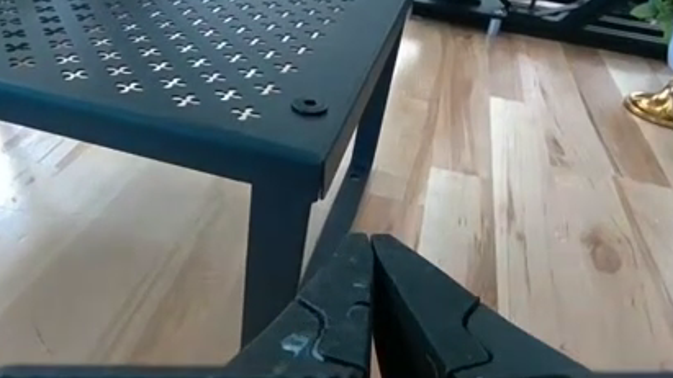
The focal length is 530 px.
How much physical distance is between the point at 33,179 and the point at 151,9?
18.1cm

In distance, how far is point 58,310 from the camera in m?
0.240

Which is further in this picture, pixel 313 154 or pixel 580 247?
pixel 580 247

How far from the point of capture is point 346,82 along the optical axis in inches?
6.01

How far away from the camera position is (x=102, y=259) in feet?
0.881

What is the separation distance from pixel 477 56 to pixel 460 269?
1.122ft

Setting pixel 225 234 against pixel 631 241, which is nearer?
pixel 225 234

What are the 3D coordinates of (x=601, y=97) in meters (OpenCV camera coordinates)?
(0.256, -0.089, 0.516)

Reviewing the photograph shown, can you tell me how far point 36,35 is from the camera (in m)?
0.156

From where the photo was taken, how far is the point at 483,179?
373 millimetres

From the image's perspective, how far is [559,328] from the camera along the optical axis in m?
0.269

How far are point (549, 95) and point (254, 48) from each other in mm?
411

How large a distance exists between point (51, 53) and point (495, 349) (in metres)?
0.143

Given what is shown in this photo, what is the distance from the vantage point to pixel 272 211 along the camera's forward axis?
5.10 inches

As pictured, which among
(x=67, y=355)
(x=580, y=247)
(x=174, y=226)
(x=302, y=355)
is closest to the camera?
(x=302, y=355)

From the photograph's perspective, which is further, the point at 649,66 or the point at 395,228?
the point at 649,66

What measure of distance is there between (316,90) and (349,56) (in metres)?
0.030

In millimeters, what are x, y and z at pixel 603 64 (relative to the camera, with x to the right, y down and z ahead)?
(299, -140, 597)

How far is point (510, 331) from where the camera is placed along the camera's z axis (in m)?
0.067

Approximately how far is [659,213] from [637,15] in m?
0.335

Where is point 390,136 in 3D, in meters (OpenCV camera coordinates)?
(0.041, -0.040, 0.406)

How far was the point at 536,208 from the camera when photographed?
1.157 ft

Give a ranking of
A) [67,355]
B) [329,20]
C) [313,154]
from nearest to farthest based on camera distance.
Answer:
[313,154], [329,20], [67,355]
